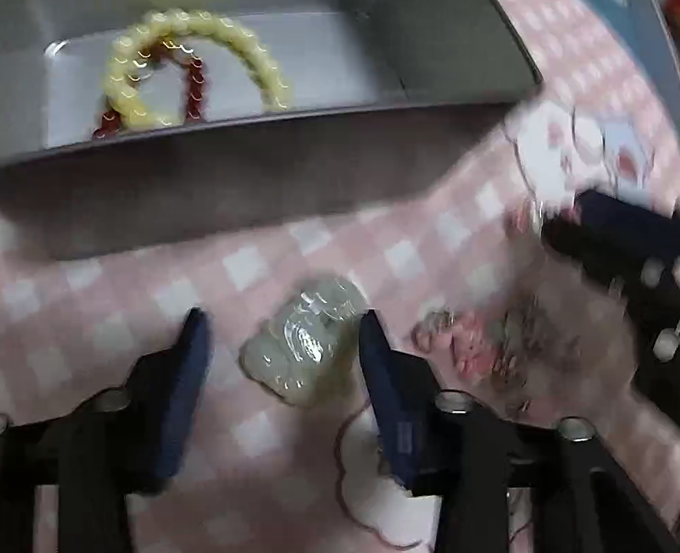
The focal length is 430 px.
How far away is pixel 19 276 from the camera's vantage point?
0.11 m

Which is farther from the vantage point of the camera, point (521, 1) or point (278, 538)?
point (521, 1)

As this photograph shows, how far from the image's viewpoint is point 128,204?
83mm

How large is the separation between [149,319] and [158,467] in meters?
0.06

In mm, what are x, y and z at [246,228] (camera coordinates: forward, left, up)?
(128, 29, 15)

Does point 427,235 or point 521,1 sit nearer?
point 427,235

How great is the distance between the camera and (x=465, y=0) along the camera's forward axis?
10.9 centimetres

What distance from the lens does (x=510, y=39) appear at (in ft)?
0.33

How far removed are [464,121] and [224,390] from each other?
97 mm

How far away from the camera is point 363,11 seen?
0.528 ft

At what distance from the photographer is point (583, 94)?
19.6 cm

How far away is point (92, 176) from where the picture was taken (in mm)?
66

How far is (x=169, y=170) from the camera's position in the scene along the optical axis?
0.07 metres

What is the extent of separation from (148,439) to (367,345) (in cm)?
6.1

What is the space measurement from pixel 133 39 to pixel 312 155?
9.5 cm

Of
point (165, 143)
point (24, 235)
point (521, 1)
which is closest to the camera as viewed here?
point (165, 143)

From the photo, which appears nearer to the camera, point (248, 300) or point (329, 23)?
point (248, 300)

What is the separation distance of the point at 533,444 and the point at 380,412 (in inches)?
1.41

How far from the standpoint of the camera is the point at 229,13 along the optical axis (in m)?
0.14

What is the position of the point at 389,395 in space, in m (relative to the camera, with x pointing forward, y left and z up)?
(0.093, -0.011, -0.027)

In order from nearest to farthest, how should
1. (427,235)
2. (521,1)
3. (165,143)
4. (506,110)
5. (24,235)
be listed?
(165,143), (506,110), (24,235), (427,235), (521,1)

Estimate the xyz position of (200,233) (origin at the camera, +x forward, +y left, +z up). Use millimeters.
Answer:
(120, 41, 12)
